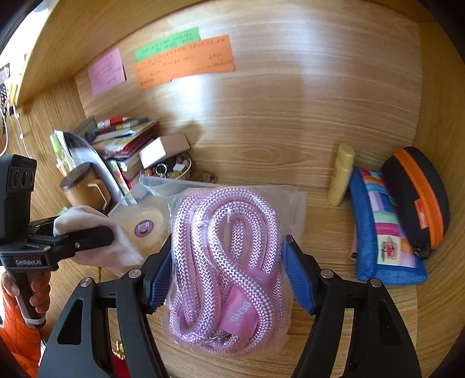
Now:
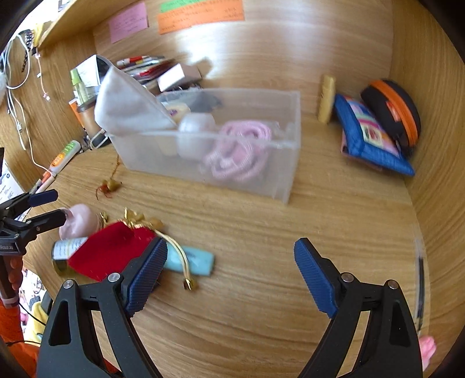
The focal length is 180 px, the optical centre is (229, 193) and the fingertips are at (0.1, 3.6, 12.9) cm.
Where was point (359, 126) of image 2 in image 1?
[376, 241]
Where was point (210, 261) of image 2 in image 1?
out of view
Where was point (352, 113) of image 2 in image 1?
[369, 212]
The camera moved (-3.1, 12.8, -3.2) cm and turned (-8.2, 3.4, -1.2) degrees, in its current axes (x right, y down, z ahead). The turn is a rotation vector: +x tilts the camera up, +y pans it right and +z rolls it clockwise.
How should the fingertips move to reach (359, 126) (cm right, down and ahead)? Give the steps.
In image 1: (376, 241)
Lens distortion: too large to triangulate
Estimated depth ≈ 19.1 cm
Right of the camera ≈ 18.3 cm
Down from the camera ≈ -9.3 cm
From the fingertips = (right, down, depth) - fingertips = (18.3, -9.3, 19.1) - (0.1, 3.6, 12.9) = (18.2, -12.9, 6.2) cm
Would the fingertips close on that exact spot? no
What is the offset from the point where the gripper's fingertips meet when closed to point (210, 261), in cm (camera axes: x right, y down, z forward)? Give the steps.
In image 1: out of view, so can't triangulate
Estimated depth ≈ 14.5 cm
Right of the camera ≈ -1.6 cm
Down from the camera ≈ 5.8 cm
From the fingertips = (right, down, depth) - fingertips = (-1.6, 5.8, 14.5) - (0.1, 3.6, 12.9) = (-1.7, 2.2, 1.6) cm
Would the fingertips close on that exact spot? no
